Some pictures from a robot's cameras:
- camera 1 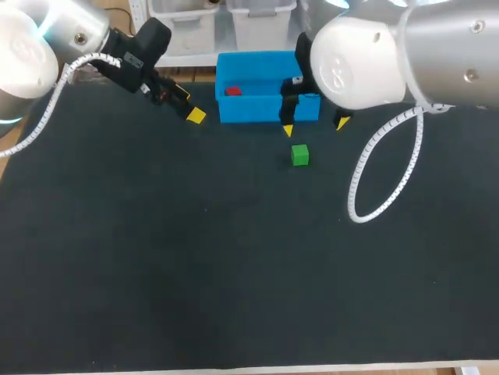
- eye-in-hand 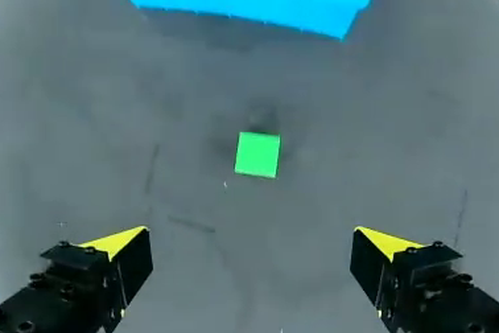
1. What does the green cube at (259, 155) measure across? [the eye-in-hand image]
roughly 29 mm
